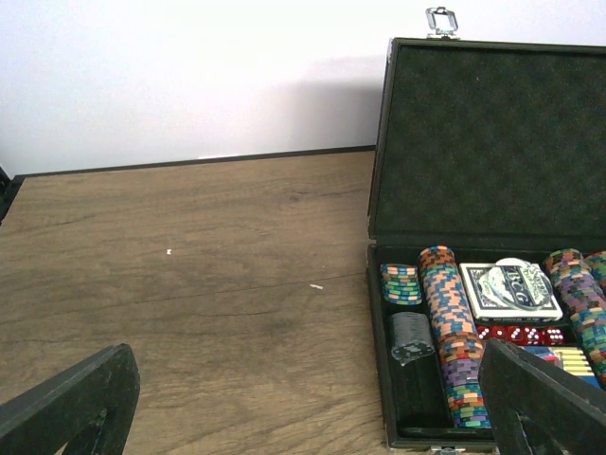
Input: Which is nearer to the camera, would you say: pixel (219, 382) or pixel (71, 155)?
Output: pixel (219, 382)
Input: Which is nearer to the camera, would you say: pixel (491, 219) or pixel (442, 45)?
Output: pixel (442, 45)
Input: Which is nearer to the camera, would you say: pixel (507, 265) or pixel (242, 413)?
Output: pixel (242, 413)
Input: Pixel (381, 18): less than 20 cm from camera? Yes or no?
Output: no
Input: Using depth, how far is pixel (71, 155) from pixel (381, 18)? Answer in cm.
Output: 48.1 cm
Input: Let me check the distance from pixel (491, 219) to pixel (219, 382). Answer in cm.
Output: 33.8 cm
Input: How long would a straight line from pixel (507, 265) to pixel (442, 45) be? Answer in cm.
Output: 23.9 cm
